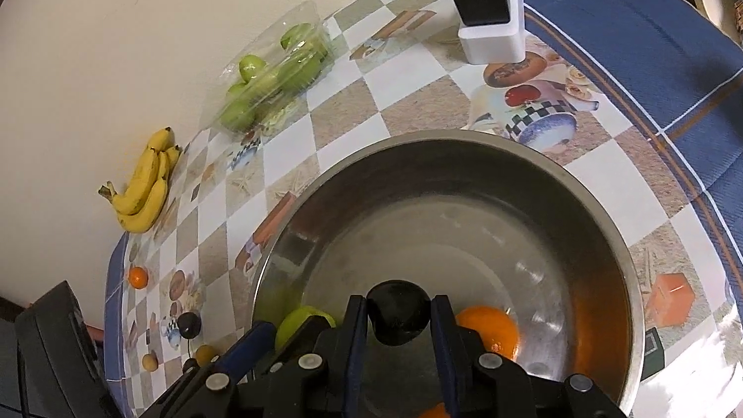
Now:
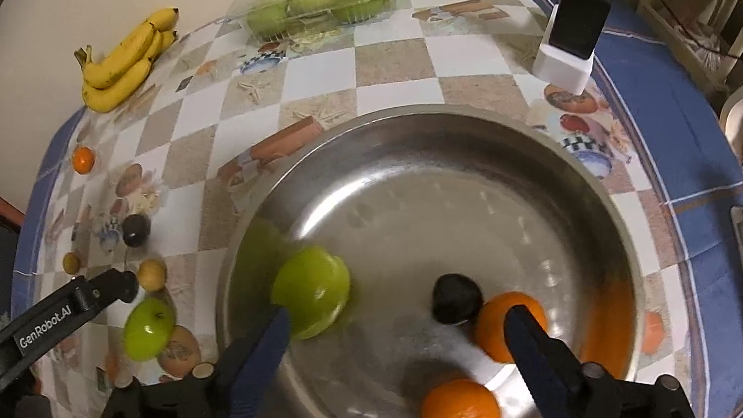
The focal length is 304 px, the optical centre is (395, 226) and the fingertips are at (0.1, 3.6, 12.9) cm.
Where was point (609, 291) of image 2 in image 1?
[594, 273]
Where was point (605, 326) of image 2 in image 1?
[600, 313]
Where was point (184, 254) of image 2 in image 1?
[227, 335]
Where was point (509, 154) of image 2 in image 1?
[454, 164]
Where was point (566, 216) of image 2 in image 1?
[528, 205]
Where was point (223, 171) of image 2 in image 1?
[238, 260]
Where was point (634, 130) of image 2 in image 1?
[595, 67]
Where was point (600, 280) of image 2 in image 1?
[582, 264]
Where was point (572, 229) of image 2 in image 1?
[538, 216]
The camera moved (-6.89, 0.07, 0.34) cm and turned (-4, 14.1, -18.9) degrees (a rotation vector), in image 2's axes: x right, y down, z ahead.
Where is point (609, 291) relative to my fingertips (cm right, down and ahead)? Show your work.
In image 1: (594, 273)
Lens distortion: too large to triangulate
Depth by eye ~ 13.9 cm
Right of the camera ~ 12.2 cm
Down from the camera ~ 3.7 cm
From the fingertips = (right, down, depth) - fingertips = (12.2, 3.7, 13.9) - (0.1, 3.6, 12.9) = (12.1, 0.1, 1.0) cm
Is that point where the fingertips would close? no
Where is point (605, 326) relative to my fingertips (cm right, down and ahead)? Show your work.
In image 1: (600, 313)
Lens distortion: too large to triangulate
Depth by eye ~ 13.5 cm
Right of the camera ~ 11.9 cm
Down from the camera ~ 5.6 cm
From the fingertips = (right, down, depth) - fingertips = (11.9, 5.6, 13.5) - (0.1, 3.6, 12.9) = (11.8, 2.0, 0.6) cm
Is that point where the fingertips would close? no
